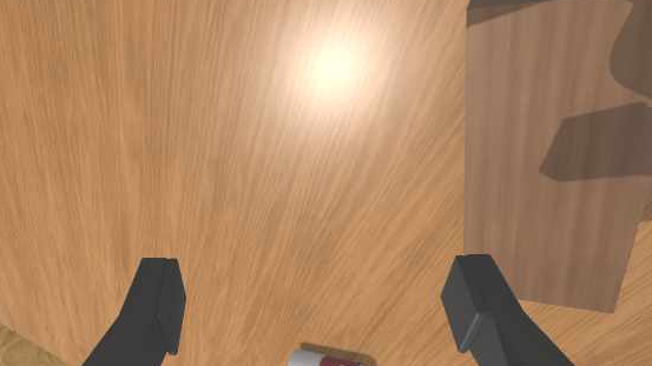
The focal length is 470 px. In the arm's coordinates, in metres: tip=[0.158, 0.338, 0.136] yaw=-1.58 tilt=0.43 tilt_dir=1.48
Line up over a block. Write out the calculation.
Block: pixel (559, 122)
Spot straight below the gripper: (399, 107)
Error right in the image ≈ 0.052 m
Error up in the image ≈ 0.029 m (as if seen from straight overhead; perspective puts the point's pixel below the landing spot)
Image right, in the arm's axes = (cos(yaw), sin(yaw)) = (cos(-1.58), sin(-1.58)) = (-0.009, -1.000)
Image up, in the arm's axes = (-sin(yaw), cos(yaw)) = (1.000, -0.009)
Move = error right * image right + error up * image up = 0.052 * (-0.009, -1.000) + 0.029 * (1.000, -0.009) = (0.029, -0.052) m
Target = tip + move = (0.158, 0.338) + (0.029, -0.052) = (0.187, 0.286) m
Distance to move = sqrt(0.029^2 + (-0.052)^2) = 0.060 m
Already lined up (within 0.02 m)? 0.060 >= 0.02, so no
